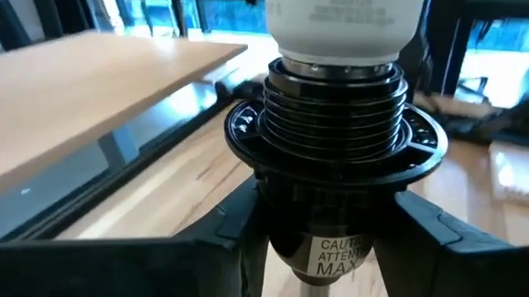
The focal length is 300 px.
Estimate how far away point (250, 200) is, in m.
0.08
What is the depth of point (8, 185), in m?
0.42
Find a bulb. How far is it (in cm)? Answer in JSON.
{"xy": [344, 10], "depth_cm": 6.5}
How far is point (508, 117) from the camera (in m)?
0.48
